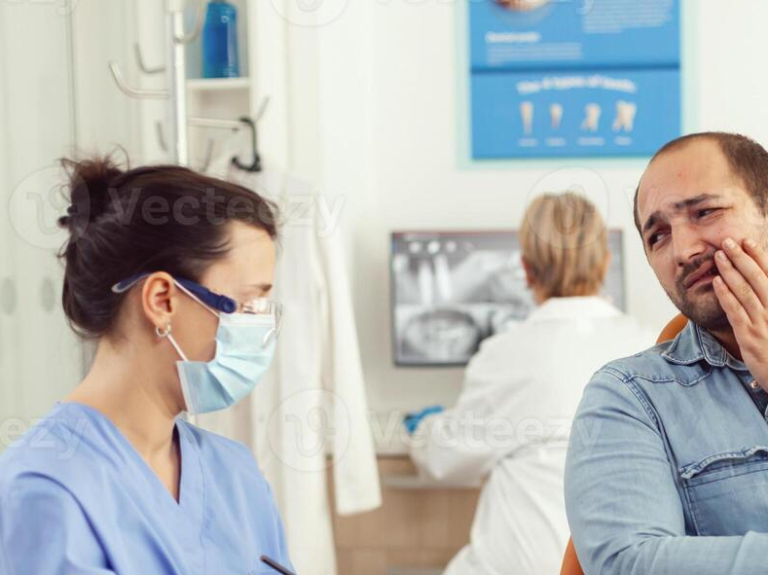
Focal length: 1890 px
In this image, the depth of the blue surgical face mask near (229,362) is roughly 1.74 metres.
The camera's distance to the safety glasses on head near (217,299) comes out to 1.73 metres.
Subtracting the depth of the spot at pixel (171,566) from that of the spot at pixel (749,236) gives 0.25 metres.
